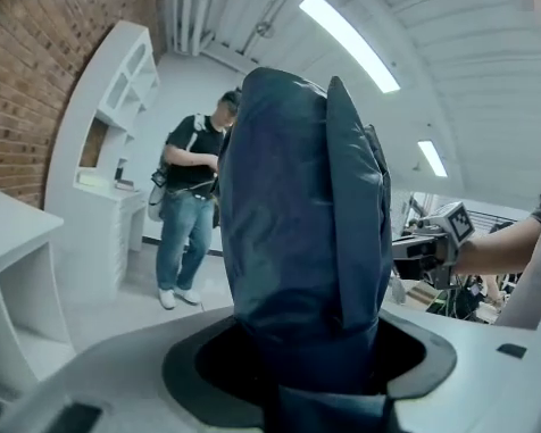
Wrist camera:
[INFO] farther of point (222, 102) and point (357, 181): Point (222, 102).
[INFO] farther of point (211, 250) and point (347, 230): Point (211, 250).
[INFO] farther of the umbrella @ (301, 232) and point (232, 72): Point (232, 72).
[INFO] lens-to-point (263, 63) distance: 2.10 m.
